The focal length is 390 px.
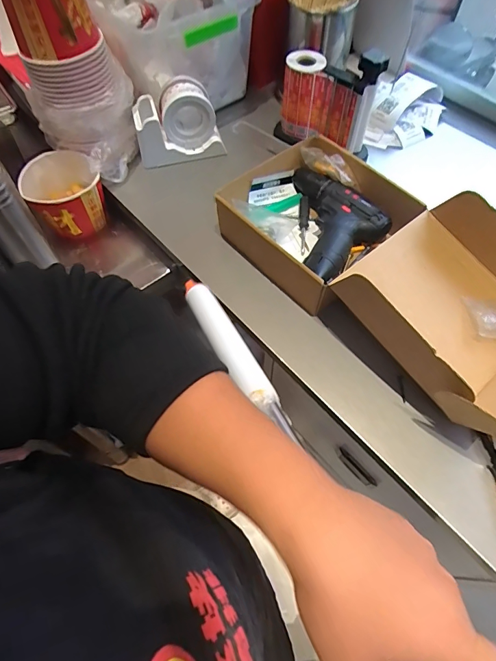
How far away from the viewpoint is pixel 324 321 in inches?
21.20

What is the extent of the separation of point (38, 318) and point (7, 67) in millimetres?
891

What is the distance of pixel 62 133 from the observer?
24.82 inches

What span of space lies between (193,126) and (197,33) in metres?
0.13

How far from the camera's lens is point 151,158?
27.41 inches

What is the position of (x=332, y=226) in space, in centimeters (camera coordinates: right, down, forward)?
(12.4, -15.3, 57.1)

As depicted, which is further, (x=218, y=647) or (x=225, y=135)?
(x=225, y=135)

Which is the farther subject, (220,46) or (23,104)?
(23,104)

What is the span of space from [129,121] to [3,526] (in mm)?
695

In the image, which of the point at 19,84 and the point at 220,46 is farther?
the point at 19,84

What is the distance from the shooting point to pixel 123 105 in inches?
25.07

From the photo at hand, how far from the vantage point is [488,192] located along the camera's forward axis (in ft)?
2.55

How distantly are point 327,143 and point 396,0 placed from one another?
0.33 m

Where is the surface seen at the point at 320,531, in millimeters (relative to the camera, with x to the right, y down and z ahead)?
(33, 93, 181)

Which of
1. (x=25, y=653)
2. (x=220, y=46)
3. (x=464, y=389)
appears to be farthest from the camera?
(x=220, y=46)

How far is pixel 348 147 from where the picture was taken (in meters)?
0.66

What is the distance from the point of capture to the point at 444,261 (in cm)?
50.9

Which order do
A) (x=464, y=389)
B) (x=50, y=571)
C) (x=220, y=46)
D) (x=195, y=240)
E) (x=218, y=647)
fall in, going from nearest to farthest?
(x=50, y=571) → (x=218, y=647) → (x=464, y=389) → (x=220, y=46) → (x=195, y=240)

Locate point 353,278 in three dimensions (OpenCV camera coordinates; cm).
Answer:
(11.8, -5.8, 43.6)

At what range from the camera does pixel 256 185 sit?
23.94 inches

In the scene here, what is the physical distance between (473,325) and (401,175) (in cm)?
40.3

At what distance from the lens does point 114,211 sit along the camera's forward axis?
700 millimetres

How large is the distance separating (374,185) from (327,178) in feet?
0.24
